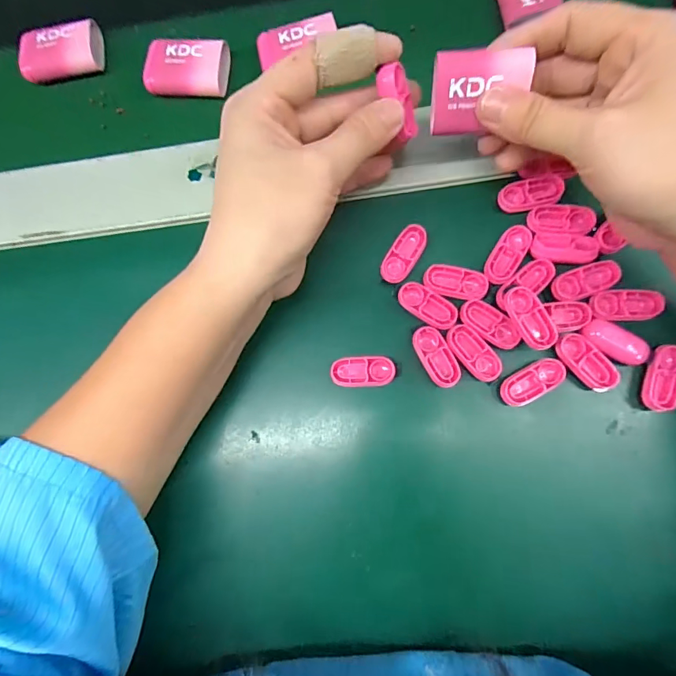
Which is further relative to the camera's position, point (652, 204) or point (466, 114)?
point (466, 114)

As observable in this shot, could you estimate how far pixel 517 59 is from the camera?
0.610 feet

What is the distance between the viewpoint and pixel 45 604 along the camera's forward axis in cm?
16.0

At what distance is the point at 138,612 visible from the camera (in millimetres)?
214

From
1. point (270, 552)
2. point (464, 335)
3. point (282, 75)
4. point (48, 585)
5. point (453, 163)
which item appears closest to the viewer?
point (48, 585)

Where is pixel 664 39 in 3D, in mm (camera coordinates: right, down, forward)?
(121, -111, 160)

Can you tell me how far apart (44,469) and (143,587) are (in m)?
0.084

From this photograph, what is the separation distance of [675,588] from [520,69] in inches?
10.81

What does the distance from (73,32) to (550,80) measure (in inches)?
11.31

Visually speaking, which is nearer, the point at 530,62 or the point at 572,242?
the point at 530,62

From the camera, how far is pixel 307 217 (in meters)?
0.180

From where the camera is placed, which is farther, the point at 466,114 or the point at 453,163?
the point at 453,163

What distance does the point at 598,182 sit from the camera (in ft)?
0.569

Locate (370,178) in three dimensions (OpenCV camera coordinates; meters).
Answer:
(0.018, -0.088, 0.240)

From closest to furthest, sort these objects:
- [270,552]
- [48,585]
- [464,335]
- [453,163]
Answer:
[48,585]
[464,335]
[453,163]
[270,552]

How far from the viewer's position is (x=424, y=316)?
234 millimetres

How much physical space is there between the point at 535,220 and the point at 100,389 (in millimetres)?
232

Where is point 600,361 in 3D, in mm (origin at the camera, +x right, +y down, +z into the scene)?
(135, 12, 223)

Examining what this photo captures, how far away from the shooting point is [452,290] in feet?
0.763

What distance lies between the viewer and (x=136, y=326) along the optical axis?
18.6 cm

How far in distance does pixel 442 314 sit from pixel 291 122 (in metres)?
0.121

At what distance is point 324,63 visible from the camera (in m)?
0.186
